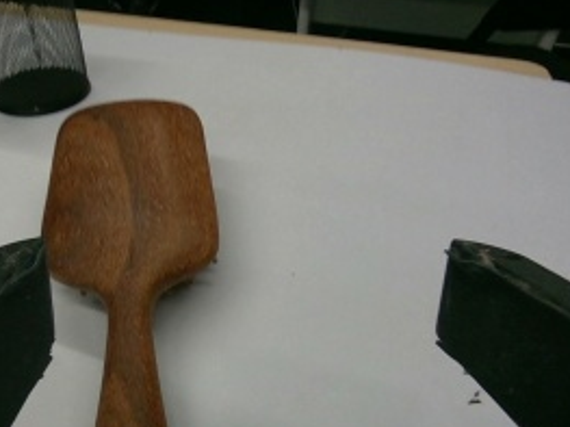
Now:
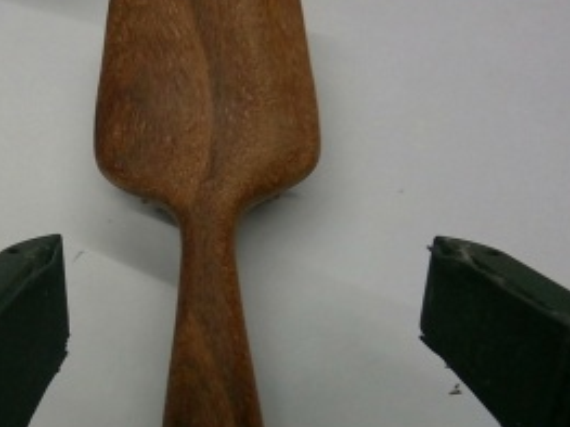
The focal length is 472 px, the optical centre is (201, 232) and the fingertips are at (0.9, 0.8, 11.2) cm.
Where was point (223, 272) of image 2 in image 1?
[140, 340]
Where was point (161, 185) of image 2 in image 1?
[91, 276]
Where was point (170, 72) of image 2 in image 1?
[100, 192]
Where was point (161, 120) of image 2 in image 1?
[92, 227]
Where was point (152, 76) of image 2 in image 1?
[86, 195]
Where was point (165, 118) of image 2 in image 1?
[95, 225]
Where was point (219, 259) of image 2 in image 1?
[137, 329]
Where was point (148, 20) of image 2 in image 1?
[84, 155]
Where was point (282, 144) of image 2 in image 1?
[186, 240]
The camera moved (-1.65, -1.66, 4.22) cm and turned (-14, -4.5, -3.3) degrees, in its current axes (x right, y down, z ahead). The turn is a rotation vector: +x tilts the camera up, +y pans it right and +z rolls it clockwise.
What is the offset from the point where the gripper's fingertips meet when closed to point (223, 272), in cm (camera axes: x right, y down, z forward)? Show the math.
Match in image 1: (140, 340)
Lens distortion: small
Without the rotation = (140, 340) rotated by (14, 4.5, 3.3) degrees = (176, 220)
Parallax in y = 220 - 272 = -52 px
Pixels from centre = 220 - 232 = -12 px
Depth = (focal length * move down - pixels from centre * move ahead) / parallax = (472 * (-1.66) - (-12) * 4.22) / (-52) = (-783.52 - (-50.64)) / (-52) = -732.88 / (-52) = 14.1 cm
Right of the camera = (x - centre x) * depth / focal length = (223 - 201) * 14.1 / 472 = 0.7 cm
Down from the camera = (y - centre y) * depth / focal length = (272 - 232) * 14.1 / 472 = 1.2 cm
From the fingertips = (right, down, depth) - fingertips = (0.7, 1.2, 14.1) - (0.9, 0.8, 11.2) = (-0.2, 0.4, 2.9) cm
Between the fingers? no
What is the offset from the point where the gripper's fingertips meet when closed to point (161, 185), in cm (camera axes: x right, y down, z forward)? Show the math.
Match in image 1: (91, 276)
Lens distortion: small
Without the rotation = (91, 276) rotated by (14, 4.5, 3.3) degrees = (130, 155)
Parallax in x = 130 - 161 = -31 px
Pixels from centre = 130 - 201 = -71 px
Depth = (focal length * move right - pixels from centre * move ahead) / parallax = (472 * (-1.65) - (-71) * 4.22) / (-31) = (-778.8 - (-299.62)) / (-31) = -479.18 / (-31) = 15.5 cm
Right of the camera = (x - centre x) * depth / focal length = (161 - 201) * 15.5 / 472 = -1.3 cm
Down from the camera = (y - centre y) * depth / focal length = (185 - 232) * 15.5 / 472 = -1.5 cm
From the fingertips = (right, down, depth) - fingertips = (-1.3, -1.5, 15.5) - (0.9, 0.8, 11.2) = (-2.2, -2.3, 4.3) cm
Between the fingers? no
